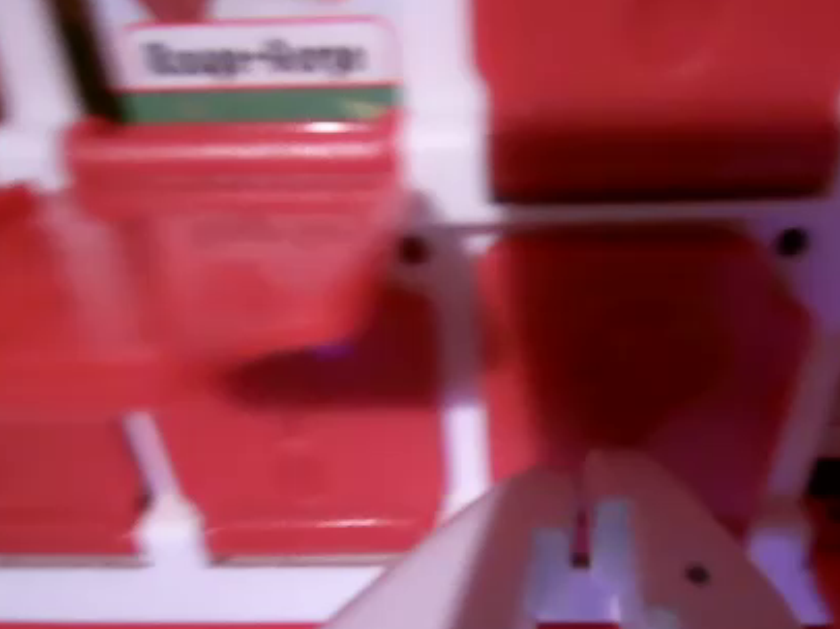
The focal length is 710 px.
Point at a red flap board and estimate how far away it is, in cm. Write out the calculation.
Pixel: (656, 340)
Opposite edges: (487, 326), (790, 391)
Span in pixels = sqrt((790 - 487)**2 + (391 - 326)**2) = 310 px
Real span ~ 2.8 cm
Depth = focal length * real span / span in pixels = 710 * 2.8 / 310 = 6.4 cm
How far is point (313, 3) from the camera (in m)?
0.06
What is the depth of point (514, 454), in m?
0.07
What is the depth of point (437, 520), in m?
0.08
